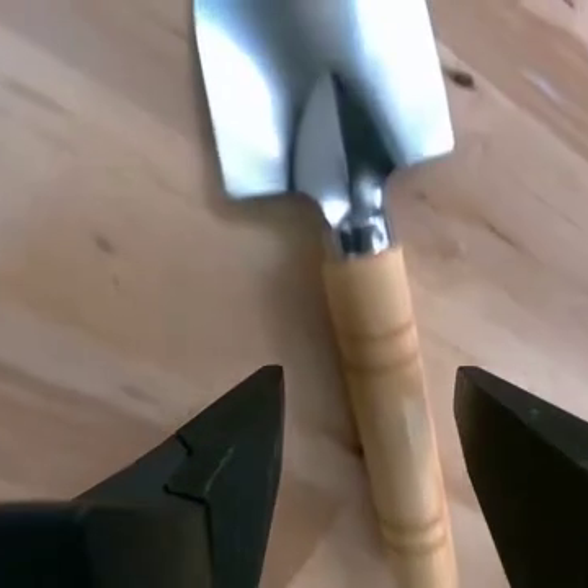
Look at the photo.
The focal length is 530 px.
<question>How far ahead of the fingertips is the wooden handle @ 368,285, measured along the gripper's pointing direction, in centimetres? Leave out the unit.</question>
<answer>1.6</answer>
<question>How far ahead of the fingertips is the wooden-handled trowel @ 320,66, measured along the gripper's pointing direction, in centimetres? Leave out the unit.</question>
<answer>2.2</answer>
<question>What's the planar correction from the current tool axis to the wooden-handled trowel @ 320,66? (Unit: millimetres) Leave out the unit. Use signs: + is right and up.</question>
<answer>[-12, 62]</answer>
